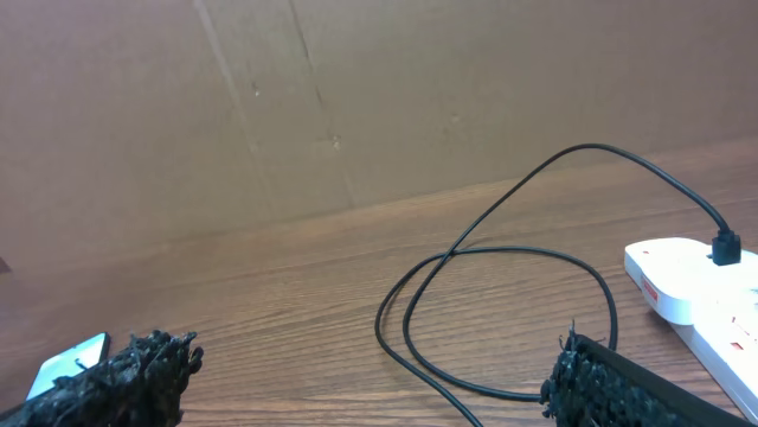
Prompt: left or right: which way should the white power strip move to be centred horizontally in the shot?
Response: left

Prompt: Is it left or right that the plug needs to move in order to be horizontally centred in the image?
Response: left

